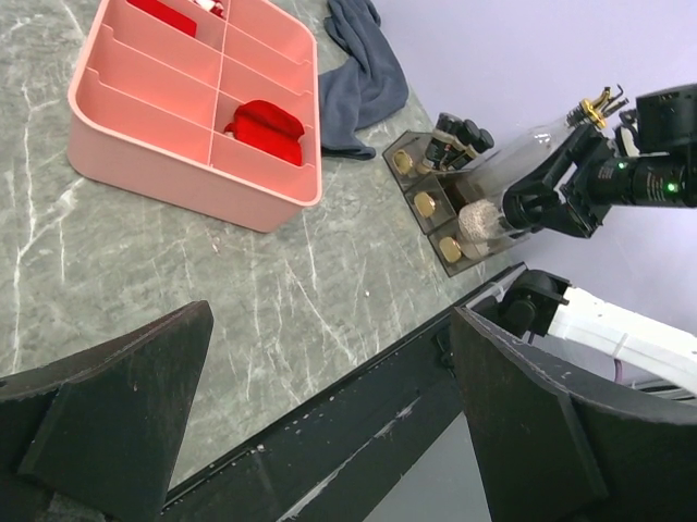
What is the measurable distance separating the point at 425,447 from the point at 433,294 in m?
0.226

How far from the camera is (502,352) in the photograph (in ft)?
0.325

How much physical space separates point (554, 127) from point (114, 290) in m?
0.648

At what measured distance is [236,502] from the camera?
354 mm

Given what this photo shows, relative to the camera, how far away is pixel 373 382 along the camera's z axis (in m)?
0.499

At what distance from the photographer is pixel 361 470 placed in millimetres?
438

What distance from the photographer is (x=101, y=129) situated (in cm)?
32.9

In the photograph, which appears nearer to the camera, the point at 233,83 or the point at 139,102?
the point at 139,102

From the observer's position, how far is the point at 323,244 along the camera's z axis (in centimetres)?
54.5

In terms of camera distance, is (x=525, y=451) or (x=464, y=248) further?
(x=464, y=248)

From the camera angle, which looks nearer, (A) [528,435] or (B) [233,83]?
(A) [528,435]

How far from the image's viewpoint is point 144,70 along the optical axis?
0.418 meters

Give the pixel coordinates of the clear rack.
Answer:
(419, 178)

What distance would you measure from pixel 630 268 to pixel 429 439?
52.0 cm

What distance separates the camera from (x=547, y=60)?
760 mm

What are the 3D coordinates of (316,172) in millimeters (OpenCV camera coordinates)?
(-33, -100, 465)

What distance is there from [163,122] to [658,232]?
0.779 m

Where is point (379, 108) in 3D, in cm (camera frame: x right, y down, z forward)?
(5.7, -27.4, 74.9)
